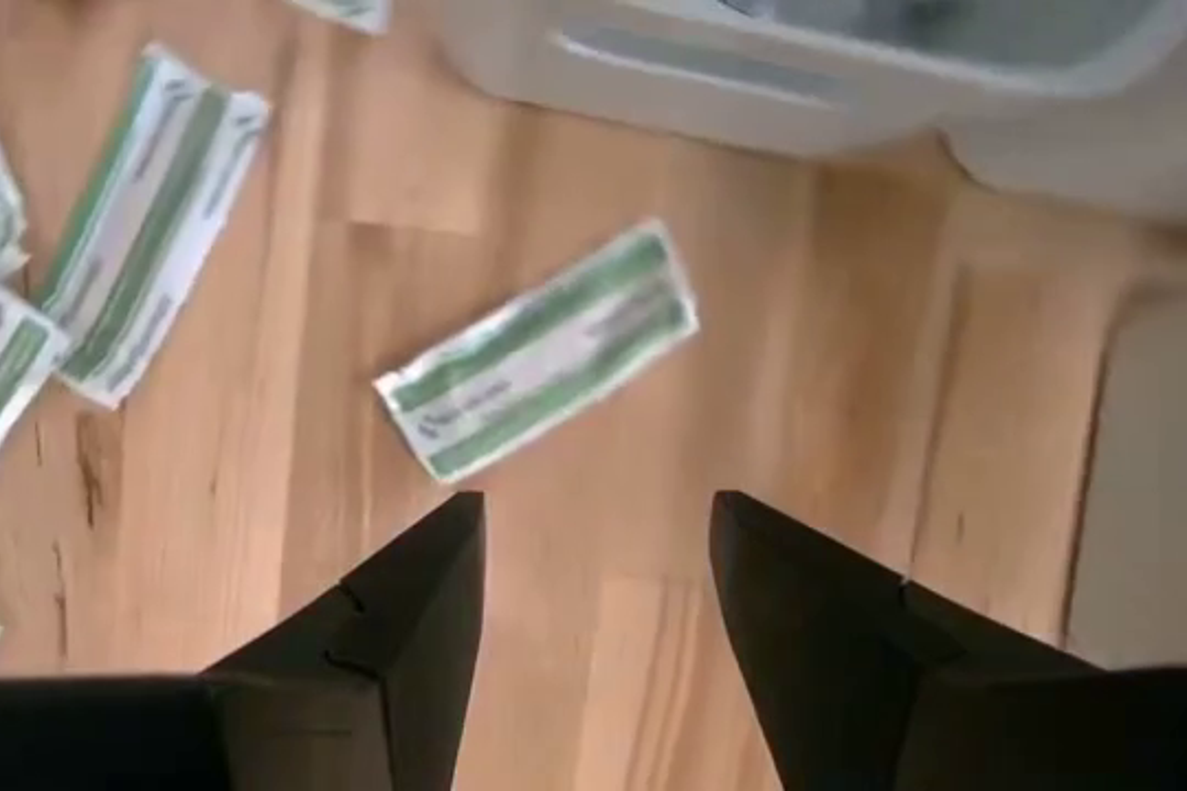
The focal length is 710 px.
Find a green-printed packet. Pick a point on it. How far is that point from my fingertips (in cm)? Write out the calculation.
Where the fingertips would meet: at (611, 518), depth ≈ 10.9 cm
Green-printed packet: at (559, 348), depth ≈ 19.3 cm
Ahead = object depth − fingertip depth = 19.3 − 10.9 = 8.4 cm
Right of the fingertips ≈ -0.6 cm
Down from the fingertips ≈ -3.2 cm
Distance = √(ahead² + right² + down²) = √(8.4² + (-0.6)² + (-3.2)²) = 9.0 cm
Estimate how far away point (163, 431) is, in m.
0.188
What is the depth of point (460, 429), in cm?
19.3
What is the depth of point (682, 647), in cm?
20.2
